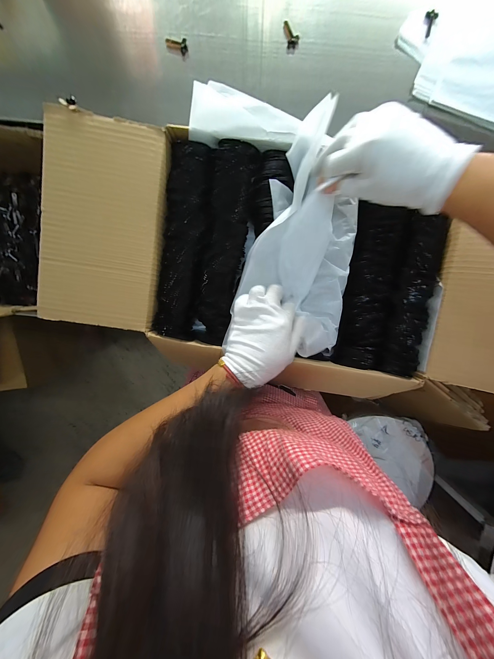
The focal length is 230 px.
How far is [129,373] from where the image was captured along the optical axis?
1.321 m

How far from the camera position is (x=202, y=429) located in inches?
8.08

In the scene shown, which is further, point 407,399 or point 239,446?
point 407,399

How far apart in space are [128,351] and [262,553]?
1.314m

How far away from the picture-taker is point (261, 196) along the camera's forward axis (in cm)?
32.1

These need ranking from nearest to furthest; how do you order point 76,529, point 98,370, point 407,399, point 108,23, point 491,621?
point 491,621, point 76,529, point 108,23, point 407,399, point 98,370

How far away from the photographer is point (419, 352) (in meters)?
0.332

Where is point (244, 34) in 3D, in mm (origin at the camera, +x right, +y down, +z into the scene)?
(-4, -399, 308)

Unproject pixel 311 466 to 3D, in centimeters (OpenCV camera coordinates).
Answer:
(4.7, 10.1, 16.7)

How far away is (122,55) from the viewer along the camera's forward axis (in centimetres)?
56.3

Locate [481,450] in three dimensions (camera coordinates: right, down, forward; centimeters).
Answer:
(98.8, 50.9, 95.4)

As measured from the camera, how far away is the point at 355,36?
308 millimetres

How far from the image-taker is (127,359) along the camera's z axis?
50.80 inches

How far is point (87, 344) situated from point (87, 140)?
121.5 centimetres

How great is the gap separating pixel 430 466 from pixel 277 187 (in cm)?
90.1

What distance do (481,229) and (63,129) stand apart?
487mm

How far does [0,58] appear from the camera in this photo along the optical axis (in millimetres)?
409

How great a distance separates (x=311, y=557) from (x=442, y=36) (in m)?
0.587

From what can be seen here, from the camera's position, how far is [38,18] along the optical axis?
0.462 meters

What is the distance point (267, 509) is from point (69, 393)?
1697 mm

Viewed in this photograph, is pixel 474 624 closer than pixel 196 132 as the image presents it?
Yes

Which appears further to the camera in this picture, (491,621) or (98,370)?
(98,370)

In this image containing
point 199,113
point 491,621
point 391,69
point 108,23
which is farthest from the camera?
point 108,23
